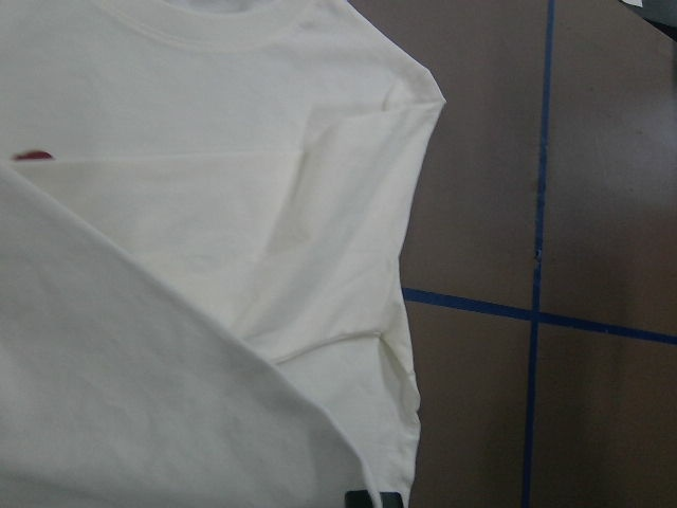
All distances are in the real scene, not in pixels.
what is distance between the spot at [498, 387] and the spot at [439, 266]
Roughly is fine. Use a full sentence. The real-world distance between the spot at [498, 387] and the spot at [439, 266] is approximately 12 centimetres.
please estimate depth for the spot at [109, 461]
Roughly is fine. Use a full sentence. In this image, the depth of the spot at [109, 461] is roughly 20 centimetres.
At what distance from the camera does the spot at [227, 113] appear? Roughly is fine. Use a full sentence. Judging by eye, the spot at [227, 113] is 33 centimetres from the camera.
